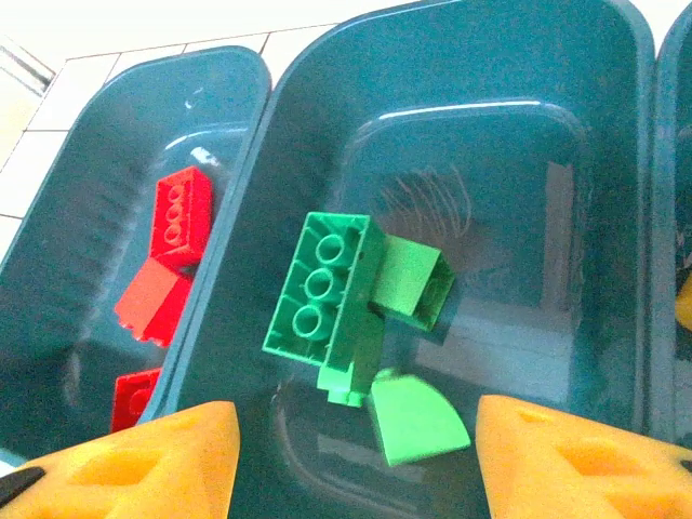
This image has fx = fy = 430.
If you index the photo as a matrix with rows counted from the top, does the green lego at x=414, y=280 sit in an earlier row than the red lego at x=135, y=386?
A: no
B: yes
B
Name the side of the green lego at x=414, y=280 where the red lego at x=135, y=386 is, left or right.
A: left
B: right
A
After turning the image 90 degrees clockwise, is the green lego at x=414, y=280 below or above the red lego at x=135, y=386?
A: below
B: above
A
